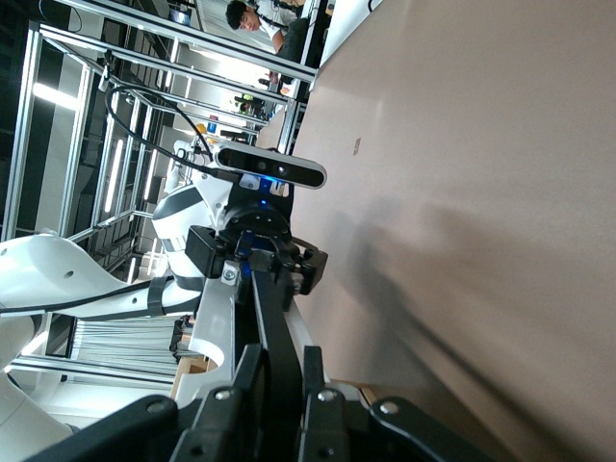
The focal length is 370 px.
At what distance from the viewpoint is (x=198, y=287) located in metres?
0.438

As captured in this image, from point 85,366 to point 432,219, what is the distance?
1349 millimetres

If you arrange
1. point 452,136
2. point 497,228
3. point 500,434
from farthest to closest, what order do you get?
point 452,136 → point 497,228 → point 500,434

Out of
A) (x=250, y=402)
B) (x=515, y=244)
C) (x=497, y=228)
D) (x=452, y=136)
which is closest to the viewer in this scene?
(x=250, y=402)

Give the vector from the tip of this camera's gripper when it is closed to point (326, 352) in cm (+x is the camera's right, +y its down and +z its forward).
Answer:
(3.6, 12.3, 40.2)

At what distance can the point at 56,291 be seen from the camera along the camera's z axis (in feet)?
1.588

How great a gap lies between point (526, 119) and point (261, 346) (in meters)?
0.248

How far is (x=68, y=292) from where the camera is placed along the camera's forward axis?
1.610 feet

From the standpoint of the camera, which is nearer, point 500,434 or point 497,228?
point 500,434

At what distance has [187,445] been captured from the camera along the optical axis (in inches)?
3.51

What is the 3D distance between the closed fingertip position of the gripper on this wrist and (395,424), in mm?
71

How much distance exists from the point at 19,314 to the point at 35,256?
89 millimetres

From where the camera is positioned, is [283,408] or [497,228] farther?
[497,228]

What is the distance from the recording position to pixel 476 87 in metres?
0.337

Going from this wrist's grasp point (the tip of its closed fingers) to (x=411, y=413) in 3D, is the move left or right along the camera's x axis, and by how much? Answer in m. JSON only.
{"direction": "right", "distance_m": 0.040}

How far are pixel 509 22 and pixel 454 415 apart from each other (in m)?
0.321

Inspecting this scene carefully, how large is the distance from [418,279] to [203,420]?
11.56 inches

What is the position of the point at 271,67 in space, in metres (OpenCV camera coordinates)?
(-0.123, -0.527, 1.187)

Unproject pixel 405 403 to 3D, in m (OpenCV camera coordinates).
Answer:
(0.029, 0.052, 0.112)

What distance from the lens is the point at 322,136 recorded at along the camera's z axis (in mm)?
913

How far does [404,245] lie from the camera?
405 millimetres

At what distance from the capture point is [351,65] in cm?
78.9

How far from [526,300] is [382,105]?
0.405m

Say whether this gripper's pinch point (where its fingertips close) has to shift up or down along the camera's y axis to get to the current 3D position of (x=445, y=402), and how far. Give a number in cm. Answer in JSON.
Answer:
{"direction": "down", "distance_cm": 7.3}

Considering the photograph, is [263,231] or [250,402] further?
[263,231]

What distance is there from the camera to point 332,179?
2.457ft

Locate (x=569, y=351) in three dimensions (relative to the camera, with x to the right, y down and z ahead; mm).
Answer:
(141, 65, 201)
